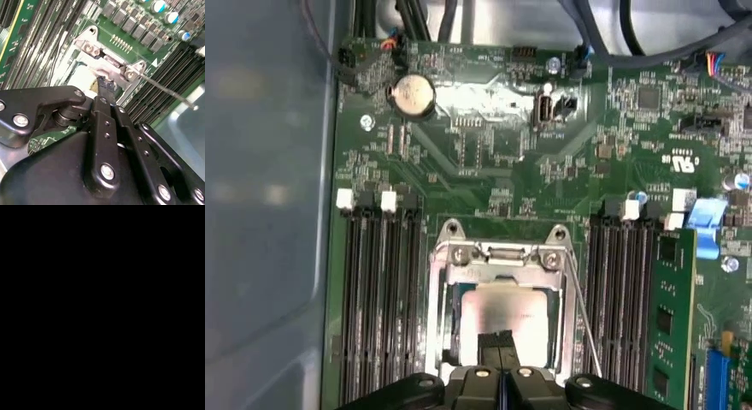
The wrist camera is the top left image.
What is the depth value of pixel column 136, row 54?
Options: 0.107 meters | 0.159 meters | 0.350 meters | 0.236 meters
0.159 meters
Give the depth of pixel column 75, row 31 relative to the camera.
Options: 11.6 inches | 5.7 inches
5.7 inches
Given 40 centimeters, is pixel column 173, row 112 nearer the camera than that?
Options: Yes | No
Yes
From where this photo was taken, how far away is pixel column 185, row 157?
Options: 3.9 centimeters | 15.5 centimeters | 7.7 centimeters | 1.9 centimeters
15.5 centimeters
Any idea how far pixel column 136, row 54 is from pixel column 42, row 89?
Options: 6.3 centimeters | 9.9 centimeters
9.9 centimeters
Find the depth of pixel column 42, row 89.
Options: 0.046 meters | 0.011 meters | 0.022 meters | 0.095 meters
0.095 meters
